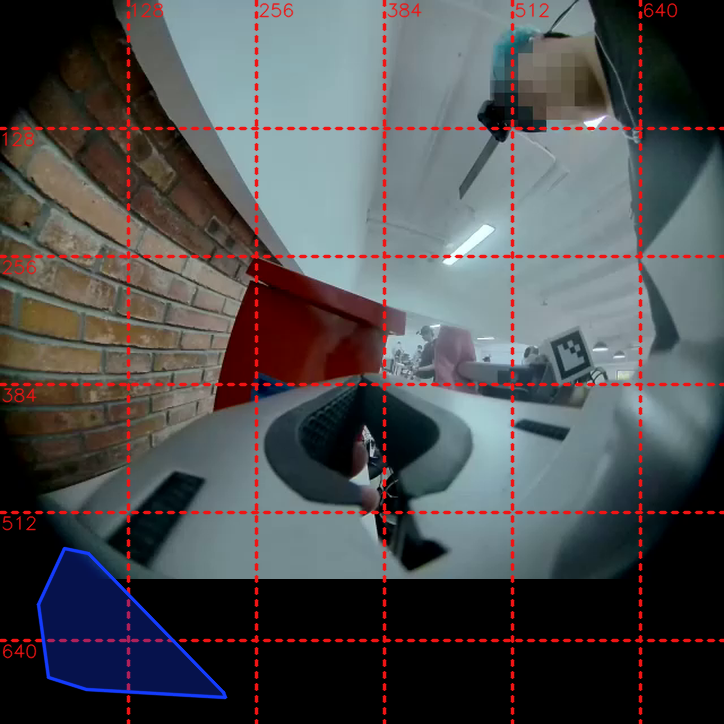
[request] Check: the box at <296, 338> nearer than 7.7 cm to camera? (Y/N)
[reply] N
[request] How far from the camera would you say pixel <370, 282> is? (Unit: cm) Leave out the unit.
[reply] 420
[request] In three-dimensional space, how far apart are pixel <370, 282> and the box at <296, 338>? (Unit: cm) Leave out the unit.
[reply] 403
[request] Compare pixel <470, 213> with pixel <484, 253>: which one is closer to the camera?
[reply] pixel <470, 213>
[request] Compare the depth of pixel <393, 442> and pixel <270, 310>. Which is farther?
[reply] pixel <270, 310>
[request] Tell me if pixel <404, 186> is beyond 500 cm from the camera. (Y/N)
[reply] N
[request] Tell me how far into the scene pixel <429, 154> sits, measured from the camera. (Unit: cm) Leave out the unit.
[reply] 153
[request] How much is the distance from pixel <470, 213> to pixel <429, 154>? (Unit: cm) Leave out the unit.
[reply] 103
